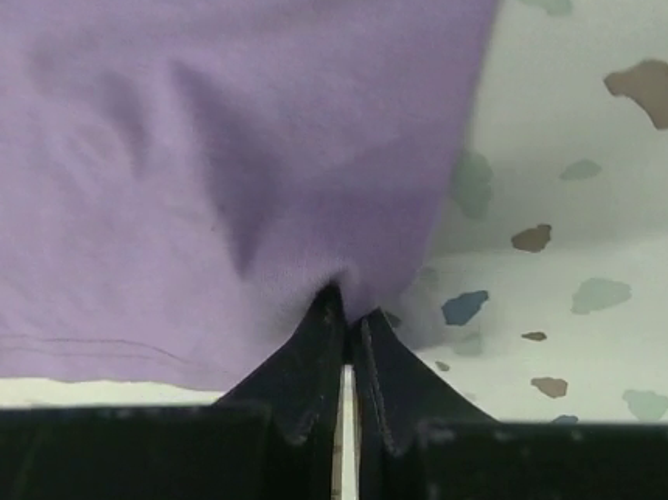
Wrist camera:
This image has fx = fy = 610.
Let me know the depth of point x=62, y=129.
150 mm
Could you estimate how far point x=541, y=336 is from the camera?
167 mm
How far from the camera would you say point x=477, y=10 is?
115 mm
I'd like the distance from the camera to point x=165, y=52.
131 mm
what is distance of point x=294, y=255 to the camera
156 mm
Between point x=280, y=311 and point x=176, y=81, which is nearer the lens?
point x=176, y=81
